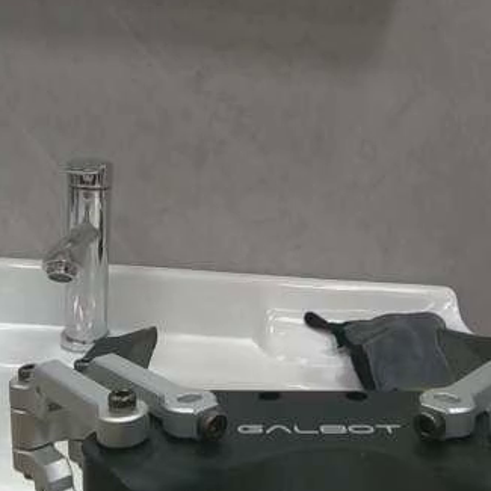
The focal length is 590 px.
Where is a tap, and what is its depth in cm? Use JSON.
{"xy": [76, 260], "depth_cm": 47.3}
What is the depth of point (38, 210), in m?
0.647
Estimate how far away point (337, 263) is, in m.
0.647
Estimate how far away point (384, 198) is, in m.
0.638
